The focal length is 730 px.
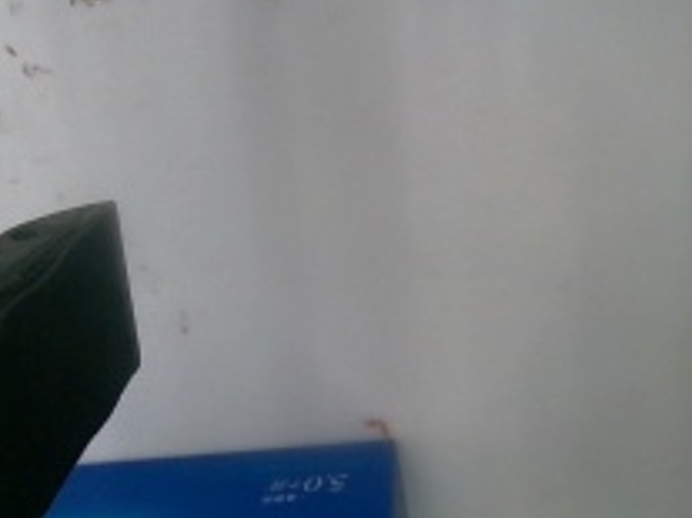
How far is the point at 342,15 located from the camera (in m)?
0.269

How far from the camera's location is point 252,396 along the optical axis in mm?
327

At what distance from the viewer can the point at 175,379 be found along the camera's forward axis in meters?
0.327

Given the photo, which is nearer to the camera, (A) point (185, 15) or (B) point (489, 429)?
(A) point (185, 15)

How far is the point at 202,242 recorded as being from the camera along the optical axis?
30.4 centimetres

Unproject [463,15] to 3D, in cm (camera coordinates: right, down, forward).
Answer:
(4.4, -9.2, 26.5)

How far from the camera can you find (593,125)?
0.274 m

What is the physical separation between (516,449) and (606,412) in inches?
1.70

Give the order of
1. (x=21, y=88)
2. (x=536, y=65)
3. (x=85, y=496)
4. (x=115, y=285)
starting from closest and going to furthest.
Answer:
1. (x=115, y=285)
2. (x=536, y=65)
3. (x=21, y=88)
4. (x=85, y=496)

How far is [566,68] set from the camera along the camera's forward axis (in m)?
0.268

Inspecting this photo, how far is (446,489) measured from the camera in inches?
13.21

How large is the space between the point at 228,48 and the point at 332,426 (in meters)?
0.167

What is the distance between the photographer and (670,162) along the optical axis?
0.276 m

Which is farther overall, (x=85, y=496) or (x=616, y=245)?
(x=85, y=496)

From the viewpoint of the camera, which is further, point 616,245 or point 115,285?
point 616,245

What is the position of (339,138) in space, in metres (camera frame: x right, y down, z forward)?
(-0.002, -0.047, 0.285)

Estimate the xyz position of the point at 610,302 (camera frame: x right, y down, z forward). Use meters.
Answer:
(0.111, 0.018, 0.298)

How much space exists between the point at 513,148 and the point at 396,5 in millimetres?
72

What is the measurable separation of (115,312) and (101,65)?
21.7 centimetres

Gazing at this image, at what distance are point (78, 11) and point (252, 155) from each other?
0.083 meters

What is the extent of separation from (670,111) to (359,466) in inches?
7.58

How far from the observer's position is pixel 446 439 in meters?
0.327

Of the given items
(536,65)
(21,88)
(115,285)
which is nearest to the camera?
(115,285)
